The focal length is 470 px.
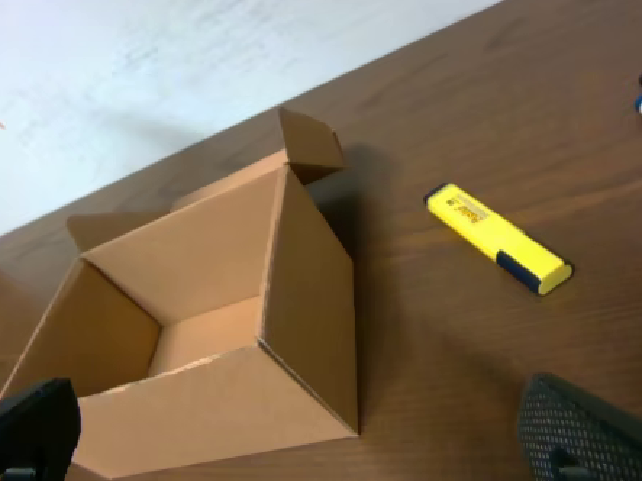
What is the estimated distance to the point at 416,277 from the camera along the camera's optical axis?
0.314m

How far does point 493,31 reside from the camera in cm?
49.0

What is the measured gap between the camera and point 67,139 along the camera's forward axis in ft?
2.329

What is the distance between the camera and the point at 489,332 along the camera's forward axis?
0.861 feet

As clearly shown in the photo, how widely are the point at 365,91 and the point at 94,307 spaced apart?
14.37 inches

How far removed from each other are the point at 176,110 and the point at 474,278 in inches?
20.37

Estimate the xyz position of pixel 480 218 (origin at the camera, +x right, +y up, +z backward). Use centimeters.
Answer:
(10.0, 1.4, -30.3)

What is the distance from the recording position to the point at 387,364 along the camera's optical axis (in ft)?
0.915

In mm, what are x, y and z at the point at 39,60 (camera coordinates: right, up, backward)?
(-386, 248, -618)

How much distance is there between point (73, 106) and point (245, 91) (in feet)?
0.869

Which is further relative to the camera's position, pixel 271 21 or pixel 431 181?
pixel 271 21

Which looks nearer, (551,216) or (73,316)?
(551,216)

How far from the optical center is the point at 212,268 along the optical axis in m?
0.361

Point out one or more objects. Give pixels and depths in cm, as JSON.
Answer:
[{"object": "container", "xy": [209, 328], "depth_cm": 38.2}]

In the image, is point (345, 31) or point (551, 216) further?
point (345, 31)

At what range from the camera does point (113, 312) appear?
0.366 meters

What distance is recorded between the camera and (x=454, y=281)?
29.7 cm

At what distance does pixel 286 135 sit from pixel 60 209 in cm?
66.8
